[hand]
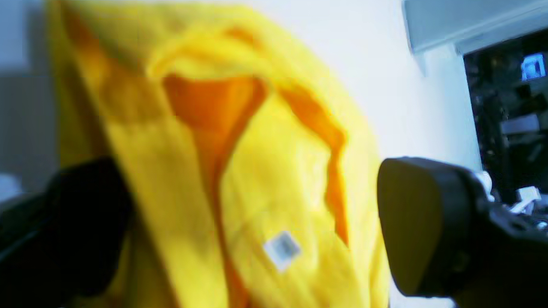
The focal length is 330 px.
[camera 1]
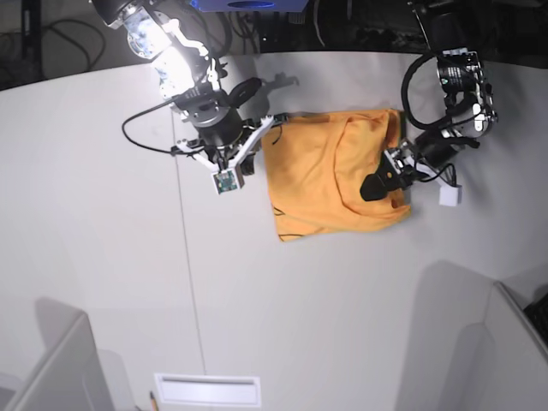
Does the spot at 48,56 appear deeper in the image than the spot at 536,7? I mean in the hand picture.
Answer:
No
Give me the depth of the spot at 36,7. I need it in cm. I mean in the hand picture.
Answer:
About 11.8 centimeters
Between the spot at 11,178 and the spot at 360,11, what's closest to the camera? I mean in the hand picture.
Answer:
The spot at 11,178
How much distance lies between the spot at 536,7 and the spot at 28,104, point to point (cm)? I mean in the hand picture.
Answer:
About 51.3 centimeters
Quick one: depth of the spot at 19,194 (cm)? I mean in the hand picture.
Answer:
About 10.2 centimeters
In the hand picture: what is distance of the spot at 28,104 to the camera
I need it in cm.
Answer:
About 10.9 centimeters
